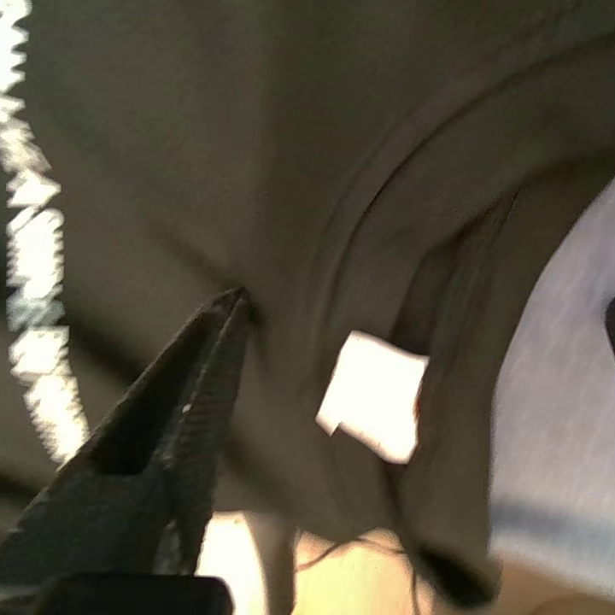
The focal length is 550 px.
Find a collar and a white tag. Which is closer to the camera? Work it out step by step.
Collar: at (451, 213), depth ≈ 10.4 cm
White tag: at (373, 392), depth ≈ 12.9 cm
Compare the depths: 10.4 < 12.9
Closer to the camera: collar
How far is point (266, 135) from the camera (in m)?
0.102
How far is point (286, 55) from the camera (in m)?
0.094
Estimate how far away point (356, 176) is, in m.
0.104
